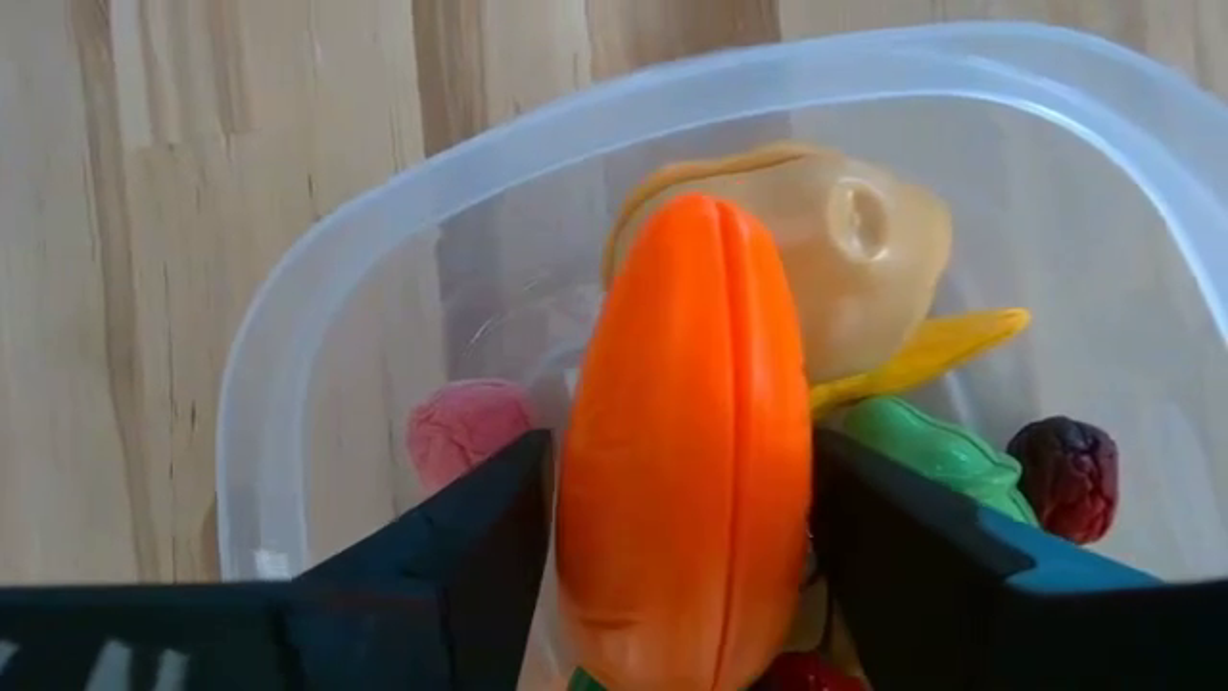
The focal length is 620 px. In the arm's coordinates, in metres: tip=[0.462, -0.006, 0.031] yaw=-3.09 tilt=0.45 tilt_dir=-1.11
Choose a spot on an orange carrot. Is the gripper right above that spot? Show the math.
Orange carrot: at (684, 478)
Going straight down, the gripper lands at: (682, 452)
Offset right in the image ≈ 0.003 m
Offset up in the image ≈ 0.000 m
Image right, in the arm's axes = (cos(yaw), sin(yaw)) = (cos(-3.09), sin(-3.09)) = (-0.999, -0.052)
Image up, in the arm's axes = (-sin(yaw), cos(yaw)) = (0.052, -0.999)
Move = offset right × image right + offset up × image up = 0.003 × (-0.999, -0.052) + 0.000 × (0.052, -0.999) = (-0.003, 0.000) m
Target = tip + move = (0.462, -0.006) + (-0.003, 0.000) = (0.459, -0.006) m
Length of the move = √((-0.003)² + 0.000²) = 0.003 m
Lined up (within 0.02 m)? 0.003 < 0.02, so yes
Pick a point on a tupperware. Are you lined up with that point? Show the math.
Tupperware: at (432, 290)
Going straight down, the gripper lands at: (682, 452)
Offset right in the image ≈ -0.070 m
Offset up in the image ≈ 0.037 m
Image right, in the arm's axes = (cos(yaw), sin(yaw)) = (cos(-3.09), sin(-3.09)) = (-0.999, -0.052)
Image up, in the arm's axes = (-sin(yaw), cos(yaw)) = (0.052, -0.999)
Move = offset right × image right + offset up × image up = -0.070 × (-0.999, -0.052) + 0.037 × (0.052, -0.999) = (0.072, -0.033) m
Target = tip + move = (0.462, -0.006) + (0.072, -0.033) = (0.534, -0.039) m
Length of the move = √(0.072² + (-0.033)²) = 0.079 m
Lined up (within 0.02 m)? 0.079 ≥ 0.02, so no
